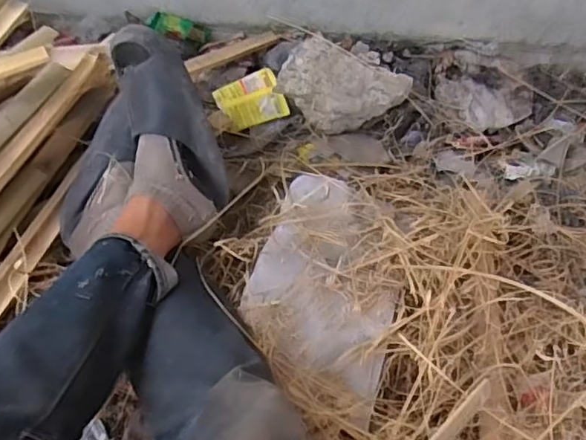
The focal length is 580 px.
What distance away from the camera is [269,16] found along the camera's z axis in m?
1.17

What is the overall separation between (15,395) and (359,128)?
767 mm

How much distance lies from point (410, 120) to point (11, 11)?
69.3 cm

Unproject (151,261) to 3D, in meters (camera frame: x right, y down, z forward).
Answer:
(-0.164, 0.049, 0.685)

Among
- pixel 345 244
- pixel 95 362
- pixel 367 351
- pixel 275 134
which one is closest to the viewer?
pixel 95 362

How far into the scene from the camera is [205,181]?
83.3cm

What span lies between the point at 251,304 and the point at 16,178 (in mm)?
366

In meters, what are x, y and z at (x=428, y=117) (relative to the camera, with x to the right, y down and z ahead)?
(0.260, -0.198, 1.107)

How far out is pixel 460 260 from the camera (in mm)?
793

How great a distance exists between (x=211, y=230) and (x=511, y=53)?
0.79 meters

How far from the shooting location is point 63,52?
0.90 metres

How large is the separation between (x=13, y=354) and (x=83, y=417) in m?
0.09

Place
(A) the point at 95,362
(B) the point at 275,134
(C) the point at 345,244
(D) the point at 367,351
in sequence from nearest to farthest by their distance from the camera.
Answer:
(A) the point at 95,362
(D) the point at 367,351
(C) the point at 345,244
(B) the point at 275,134

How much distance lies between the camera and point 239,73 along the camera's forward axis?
3.704 feet

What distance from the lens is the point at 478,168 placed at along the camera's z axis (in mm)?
1050

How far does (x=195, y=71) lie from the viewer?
109.9cm

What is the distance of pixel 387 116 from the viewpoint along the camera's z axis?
1.08 m

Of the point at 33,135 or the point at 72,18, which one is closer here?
the point at 33,135

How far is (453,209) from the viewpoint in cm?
87.1

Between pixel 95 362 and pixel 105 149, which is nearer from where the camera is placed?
pixel 95 362

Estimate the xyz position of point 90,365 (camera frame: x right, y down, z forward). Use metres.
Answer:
(-0.195, 0.140, 0.572)

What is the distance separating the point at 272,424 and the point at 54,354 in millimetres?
217

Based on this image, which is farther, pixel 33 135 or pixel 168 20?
pixel 168 20
